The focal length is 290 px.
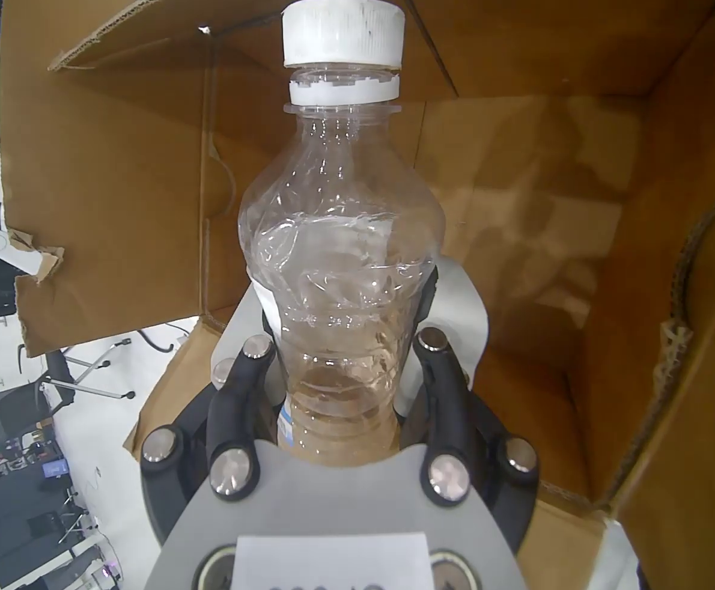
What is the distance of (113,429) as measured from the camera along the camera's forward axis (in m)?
2.69

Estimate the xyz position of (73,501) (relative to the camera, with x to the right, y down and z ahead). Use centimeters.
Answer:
(-489.4, 361.4, 450.4)

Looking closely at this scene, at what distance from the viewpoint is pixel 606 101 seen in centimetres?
20.0

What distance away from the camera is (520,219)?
0.25 m

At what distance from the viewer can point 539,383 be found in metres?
0.24

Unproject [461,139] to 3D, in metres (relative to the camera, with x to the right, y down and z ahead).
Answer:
(0.097, -0.147, 0.262)

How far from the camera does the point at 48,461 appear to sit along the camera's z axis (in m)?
4.21

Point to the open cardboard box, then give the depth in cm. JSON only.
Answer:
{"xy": [543, 209], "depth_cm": 24.3}

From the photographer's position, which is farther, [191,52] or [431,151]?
[431,151]

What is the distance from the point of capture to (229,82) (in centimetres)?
20.9

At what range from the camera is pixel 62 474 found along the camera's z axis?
4.37 metres

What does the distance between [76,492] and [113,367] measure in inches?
169.57

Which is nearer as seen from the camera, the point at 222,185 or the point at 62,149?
the point at 62,149

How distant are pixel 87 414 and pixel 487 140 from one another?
4.54 m

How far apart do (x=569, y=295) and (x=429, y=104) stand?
22.1 cm

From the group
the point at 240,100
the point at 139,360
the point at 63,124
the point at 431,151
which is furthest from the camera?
the point at 139,360

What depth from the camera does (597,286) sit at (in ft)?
0.76

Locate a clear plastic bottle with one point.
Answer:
(339, 261)

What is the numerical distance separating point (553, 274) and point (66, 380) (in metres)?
2.80
